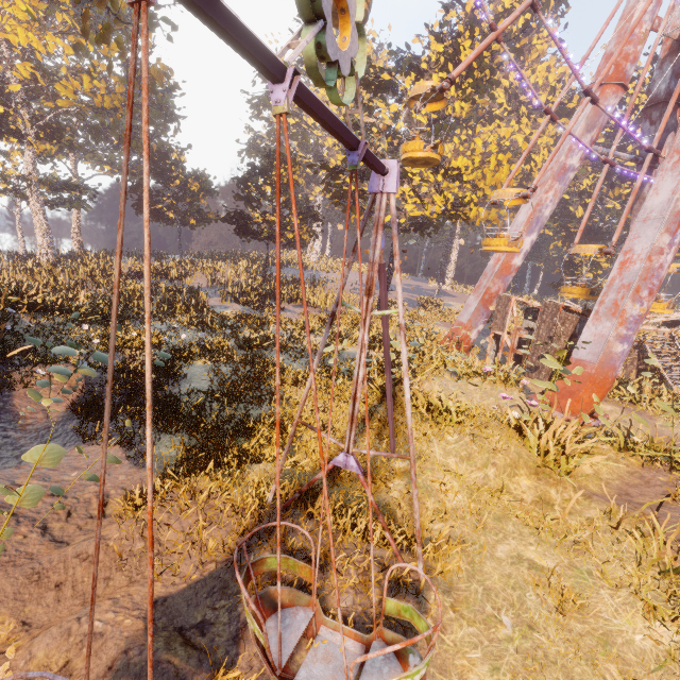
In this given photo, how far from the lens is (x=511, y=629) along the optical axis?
4793 millimetres

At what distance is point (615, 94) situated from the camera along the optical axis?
17.9 metres

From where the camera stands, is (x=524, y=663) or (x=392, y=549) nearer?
(x=524, y=663)

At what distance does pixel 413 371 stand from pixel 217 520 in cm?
1079

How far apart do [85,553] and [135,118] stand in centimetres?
3902

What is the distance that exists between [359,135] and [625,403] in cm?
2356

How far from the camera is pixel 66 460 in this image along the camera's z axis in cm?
805

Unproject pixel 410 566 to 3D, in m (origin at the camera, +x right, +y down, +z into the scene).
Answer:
(0.84, 2.69, 4.03)

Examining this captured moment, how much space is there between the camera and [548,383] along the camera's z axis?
30.3 ft

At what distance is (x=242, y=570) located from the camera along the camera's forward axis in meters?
5.47

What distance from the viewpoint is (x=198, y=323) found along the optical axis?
60.7ft

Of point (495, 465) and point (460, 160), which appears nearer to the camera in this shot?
point (495, 465)

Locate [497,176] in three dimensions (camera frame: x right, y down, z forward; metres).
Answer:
(10.67, -11.03, 23.00)

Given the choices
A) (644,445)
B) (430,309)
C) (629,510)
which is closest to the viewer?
(629,510)

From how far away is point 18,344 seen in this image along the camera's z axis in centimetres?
1190

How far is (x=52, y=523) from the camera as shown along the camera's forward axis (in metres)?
6.30

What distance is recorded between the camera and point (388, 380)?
7000 mm

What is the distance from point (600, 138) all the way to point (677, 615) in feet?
175

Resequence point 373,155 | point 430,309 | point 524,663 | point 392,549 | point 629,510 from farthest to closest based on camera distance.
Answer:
point 430,309 > point 629,510 > point 392,549 > point 524,663 > point 373,155

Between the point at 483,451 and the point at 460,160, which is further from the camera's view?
the point at 460,160

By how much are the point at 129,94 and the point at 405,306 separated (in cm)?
3283

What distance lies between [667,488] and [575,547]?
387cm

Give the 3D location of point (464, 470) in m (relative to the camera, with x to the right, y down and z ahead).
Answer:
(3.00, 3.13, 8.16)
